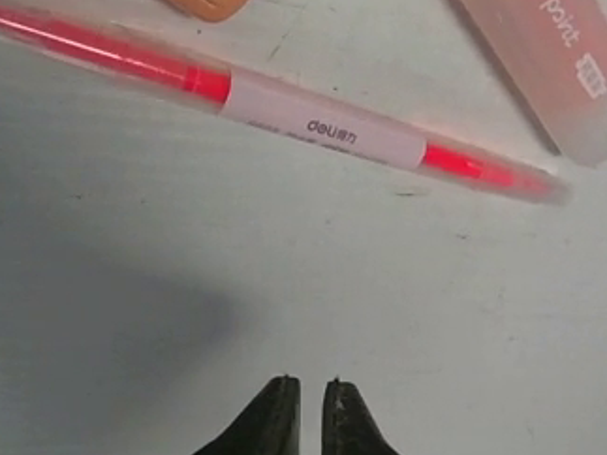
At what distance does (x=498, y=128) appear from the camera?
0.18 m

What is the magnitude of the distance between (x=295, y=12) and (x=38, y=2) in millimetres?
47

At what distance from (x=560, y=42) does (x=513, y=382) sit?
12.4 cm

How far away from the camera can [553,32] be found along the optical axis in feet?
0.51

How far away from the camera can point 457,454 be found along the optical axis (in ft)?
0.83

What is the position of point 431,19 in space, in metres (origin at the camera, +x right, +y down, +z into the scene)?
(0.027, -0.043, 0.160)

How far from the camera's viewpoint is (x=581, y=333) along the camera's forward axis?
242mm

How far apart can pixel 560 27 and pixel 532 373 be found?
0.418ft

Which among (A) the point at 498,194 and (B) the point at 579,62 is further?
(A) the point at 498,194

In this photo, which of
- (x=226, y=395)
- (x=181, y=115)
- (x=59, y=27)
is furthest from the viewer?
(x=226, y=395)

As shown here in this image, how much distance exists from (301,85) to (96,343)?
0.07 m

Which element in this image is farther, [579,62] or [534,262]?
[534,262]

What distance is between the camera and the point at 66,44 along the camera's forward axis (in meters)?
0.13

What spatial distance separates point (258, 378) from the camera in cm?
19.7

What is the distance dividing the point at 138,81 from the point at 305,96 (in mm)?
33

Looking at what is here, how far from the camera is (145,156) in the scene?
0.500ft

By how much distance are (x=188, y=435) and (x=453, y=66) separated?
4.59 inches

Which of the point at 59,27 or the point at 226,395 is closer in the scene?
the point at 59,27

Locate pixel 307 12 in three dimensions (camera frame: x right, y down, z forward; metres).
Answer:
(0.001, -0.042, 0.149)

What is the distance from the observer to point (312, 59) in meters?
0.15

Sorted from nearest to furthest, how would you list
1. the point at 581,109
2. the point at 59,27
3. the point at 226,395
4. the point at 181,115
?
1. the point at 59,27
2. the point at 181,115
3. the point at 581,109
4. the point at 226,395

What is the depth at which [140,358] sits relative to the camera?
0.18 metres

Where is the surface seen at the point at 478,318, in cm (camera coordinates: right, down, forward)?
(5.2, 2.7, 21.7)
